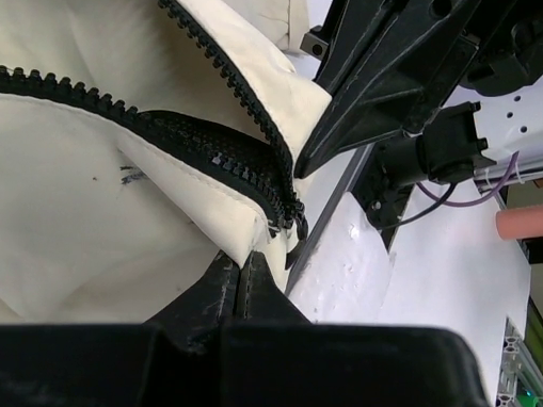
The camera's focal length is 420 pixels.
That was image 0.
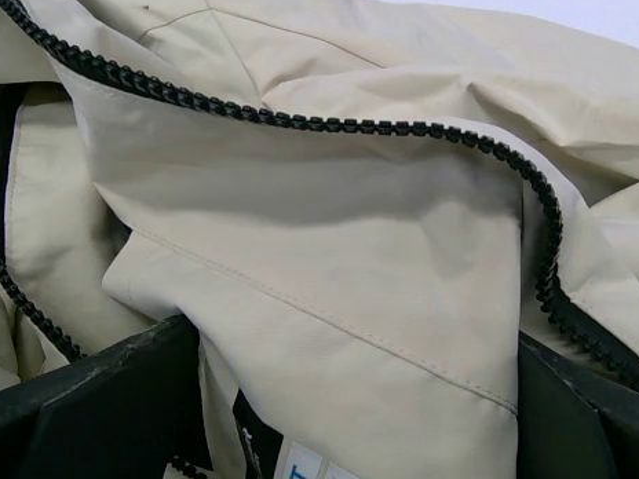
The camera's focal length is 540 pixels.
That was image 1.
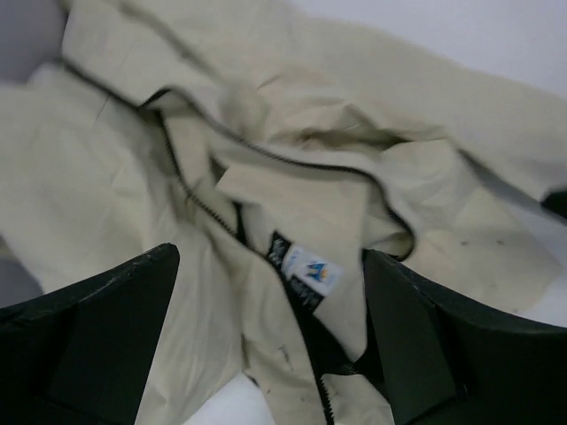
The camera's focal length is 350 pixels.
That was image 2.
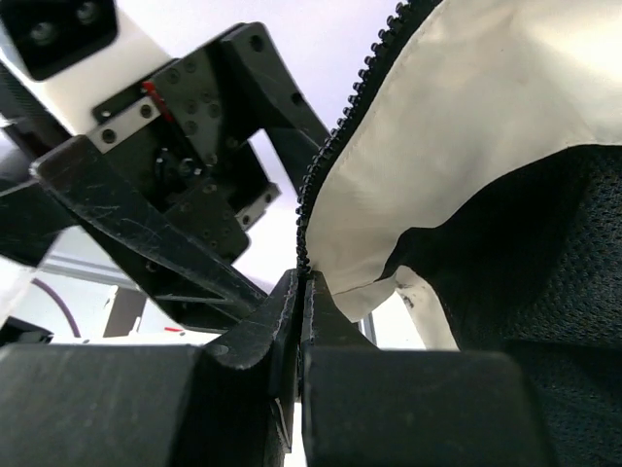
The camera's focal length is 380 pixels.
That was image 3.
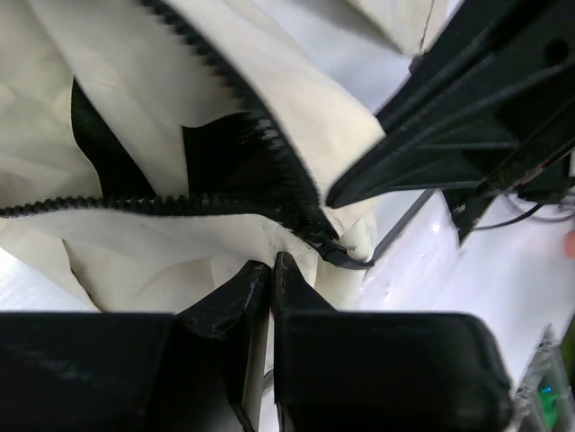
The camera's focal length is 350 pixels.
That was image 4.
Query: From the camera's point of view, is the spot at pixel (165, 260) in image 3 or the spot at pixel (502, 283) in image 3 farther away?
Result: spot at pixel (502, 283) in image 3
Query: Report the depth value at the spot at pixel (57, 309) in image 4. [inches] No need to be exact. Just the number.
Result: 10
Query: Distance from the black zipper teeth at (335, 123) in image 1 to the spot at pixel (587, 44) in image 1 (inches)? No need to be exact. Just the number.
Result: 8
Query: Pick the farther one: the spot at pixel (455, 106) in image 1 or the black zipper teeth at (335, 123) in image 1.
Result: spot at pixel (455, 106) in image 1
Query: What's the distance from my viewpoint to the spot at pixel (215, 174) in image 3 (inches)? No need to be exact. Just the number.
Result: 8
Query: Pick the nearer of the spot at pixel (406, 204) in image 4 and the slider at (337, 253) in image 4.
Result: slider at (337, 253) in image 4
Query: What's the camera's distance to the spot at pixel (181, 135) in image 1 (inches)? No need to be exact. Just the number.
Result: 6
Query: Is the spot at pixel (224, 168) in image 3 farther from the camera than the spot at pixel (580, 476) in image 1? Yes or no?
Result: Yes.
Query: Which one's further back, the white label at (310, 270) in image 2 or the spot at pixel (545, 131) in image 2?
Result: spot at pixel (545, 131) in image 2
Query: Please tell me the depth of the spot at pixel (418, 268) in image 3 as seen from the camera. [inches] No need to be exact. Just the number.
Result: 8
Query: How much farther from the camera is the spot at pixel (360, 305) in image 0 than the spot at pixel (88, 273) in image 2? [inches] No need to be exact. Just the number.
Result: 11
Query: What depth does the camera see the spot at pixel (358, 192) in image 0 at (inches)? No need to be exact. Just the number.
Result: 22
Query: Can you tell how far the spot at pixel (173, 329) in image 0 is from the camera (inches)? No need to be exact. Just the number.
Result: 3
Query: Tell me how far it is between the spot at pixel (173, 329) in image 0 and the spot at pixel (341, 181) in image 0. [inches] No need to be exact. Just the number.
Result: 19
